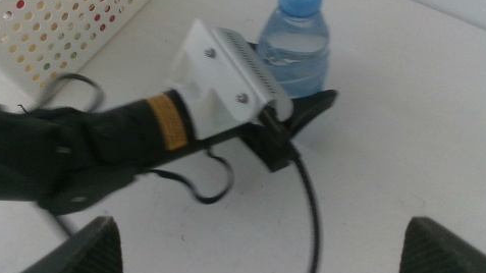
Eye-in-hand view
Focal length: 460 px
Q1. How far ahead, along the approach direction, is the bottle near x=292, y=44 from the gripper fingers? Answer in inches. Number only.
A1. 10.0

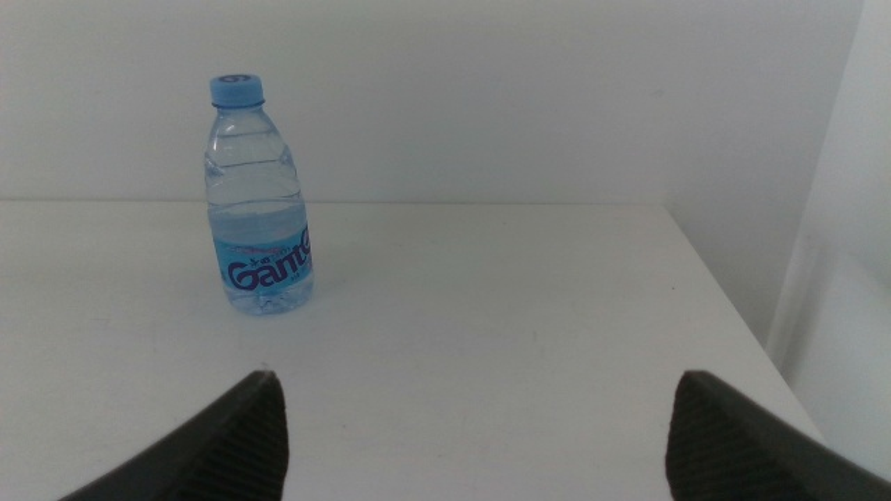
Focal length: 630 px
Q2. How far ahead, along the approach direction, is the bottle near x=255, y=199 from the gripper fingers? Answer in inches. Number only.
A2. 12.0

